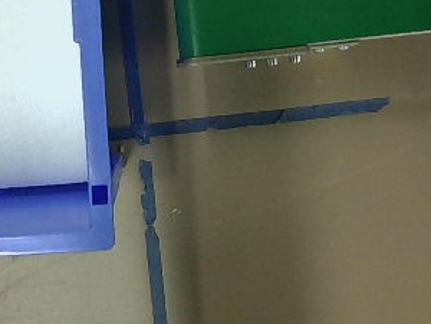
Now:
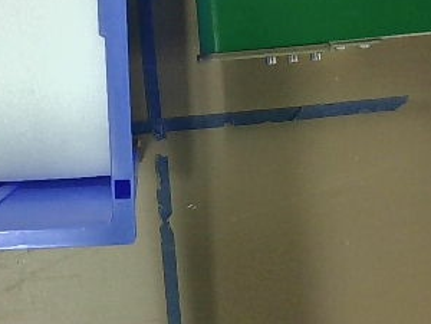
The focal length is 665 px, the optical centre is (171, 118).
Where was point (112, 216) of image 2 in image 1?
[90, 222]
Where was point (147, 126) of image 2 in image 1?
[130, 131]
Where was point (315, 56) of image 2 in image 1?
[294, 59]
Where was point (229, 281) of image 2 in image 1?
[215, 285]
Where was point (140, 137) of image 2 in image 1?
[122, 142]
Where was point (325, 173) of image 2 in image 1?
[309, 175]
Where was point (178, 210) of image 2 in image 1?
[163, 215]
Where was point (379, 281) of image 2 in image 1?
[366, 282]
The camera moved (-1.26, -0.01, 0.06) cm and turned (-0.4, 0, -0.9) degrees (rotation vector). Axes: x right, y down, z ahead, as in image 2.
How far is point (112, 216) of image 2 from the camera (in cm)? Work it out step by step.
Match in image 1: (90, 222)
Lens distortion: small
Without the rotation = (90, 222) rotated by (0.4, 0, 0.9) degrees = (89, 216)
Shift in x = 89 − 112 = -23 px
Pixels from centre = 89 − 171 = -82 px
Depth = (focal length × move right − pixels from centre × move ahead) / shift = (665 × (-1.26) − (-82) × 0.06) / (-23) = (-837.9 − (-4.92)) / (-23) = -832.98 / (-23) = 36.2 cm
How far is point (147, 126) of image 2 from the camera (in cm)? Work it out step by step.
Match in image 1: (130, 131)
Lens distortion: small
Without the rotation = (130, 131) rotated by (0.4, 0, 0.9) degrees = (130, 126)
Shift in x = 130 − 147 = -17 px
Pixels from centre = 130 − 171 = -41 px
Depth = (focal length × move right − pixels from centre × move ahead) / shift = (665 × (-1.26) − (-41) × 0.06) / (-17) = (-837.9 − (-2.46)) / (-17) = -835.44 / (-17) = 49.1 cm
